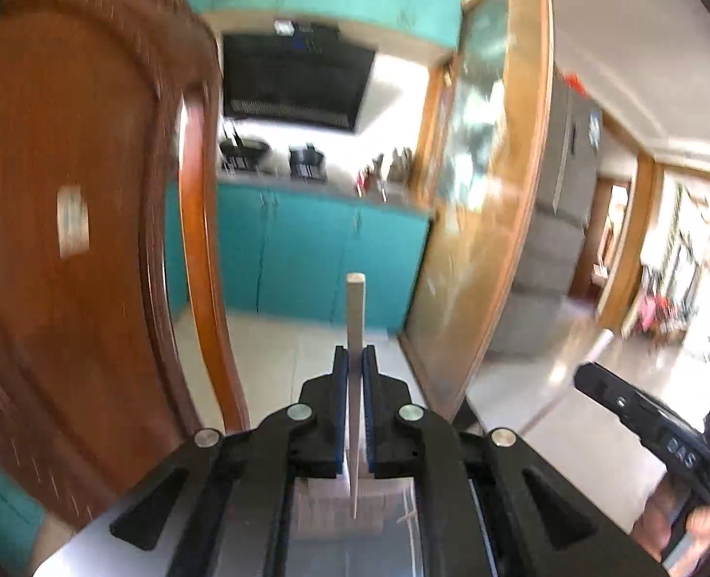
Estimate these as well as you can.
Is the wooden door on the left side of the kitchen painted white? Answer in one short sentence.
No, the wood on the left is reddish brown.
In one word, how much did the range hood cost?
Unknown.
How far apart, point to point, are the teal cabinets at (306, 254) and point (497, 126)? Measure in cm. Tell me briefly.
The distance of the teal cabinets at (306, 254) from point (497, 126) is about 109 cm.
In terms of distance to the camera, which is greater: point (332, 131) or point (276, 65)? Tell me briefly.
Out of point (332, 131) and point (276, 65), the one further from the camera is point (332, 131).
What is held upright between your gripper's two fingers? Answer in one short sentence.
It is a thin, pale stick.
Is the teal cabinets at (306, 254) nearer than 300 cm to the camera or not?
yes
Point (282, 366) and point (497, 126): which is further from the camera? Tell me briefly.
Between point (282, 366) and point (497, 126), the greater distance from the camera belongs to point (282, 366).
